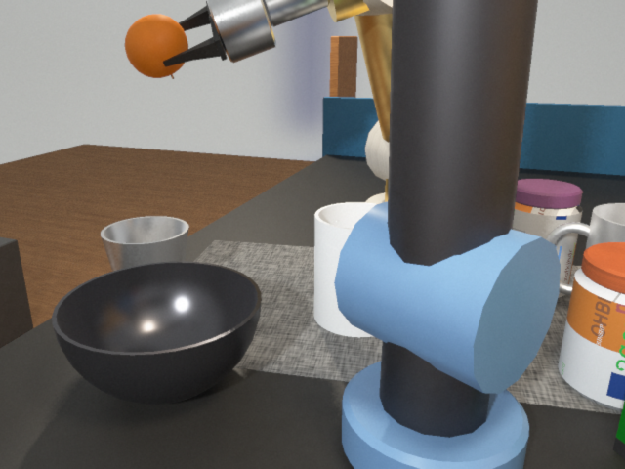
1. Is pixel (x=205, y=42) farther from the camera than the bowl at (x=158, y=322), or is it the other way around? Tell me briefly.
Ranking pixel (x=205, y=42) and the bowl at (x=158, y=322) by depth, the farther comes out as pixel (x=205, y=42).
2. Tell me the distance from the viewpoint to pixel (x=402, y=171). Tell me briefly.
Measured from the camera, pixel (x=402, y=171) is 28.4 centimeters away.
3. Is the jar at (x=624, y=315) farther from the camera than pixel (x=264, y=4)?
no
